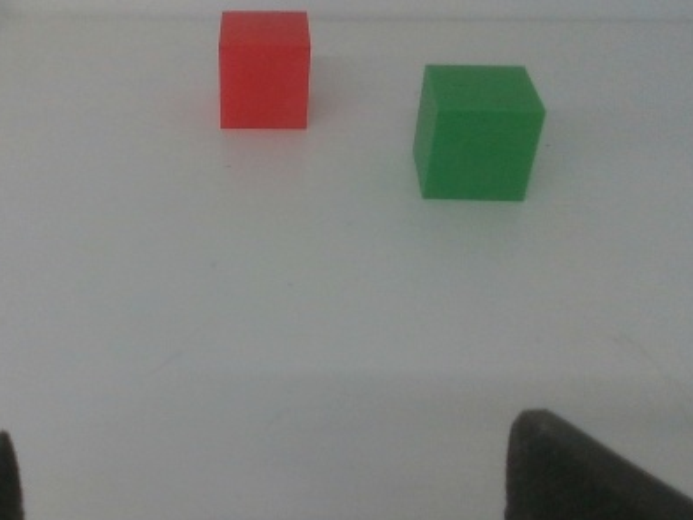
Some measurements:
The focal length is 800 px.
Prompt: what's the side-to-side gap from the fingers to the green cube at (482, 110)
In m, please. Leave out the unit. Use signs: + is right.
Response: 0.107

Prompt: Tell me whether the green cube at (482, 110) is above or below the gripper axis in the wrist view, and how far. In m, please. Leave out the unit. Use signs: + is down.
Response: -0.004

Prompt: With 0.2 m more along my pointing direction, would I still be short of the green cube at (482, 110)?
Response: yes

